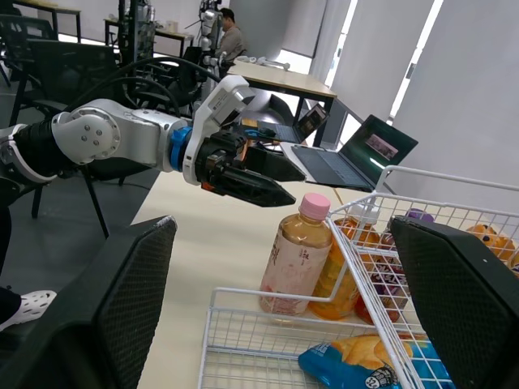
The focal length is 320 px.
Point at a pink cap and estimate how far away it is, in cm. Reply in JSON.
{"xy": [316, 206], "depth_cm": 33.8}
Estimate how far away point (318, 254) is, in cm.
34.6
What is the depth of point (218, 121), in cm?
33.0
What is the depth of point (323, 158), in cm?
132.8
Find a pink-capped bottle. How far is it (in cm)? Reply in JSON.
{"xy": [302, 246], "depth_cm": 33.8}
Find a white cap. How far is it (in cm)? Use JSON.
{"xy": [366, 215], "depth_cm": 27.9}
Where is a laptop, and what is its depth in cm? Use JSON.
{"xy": [377, 146], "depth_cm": 124.7}
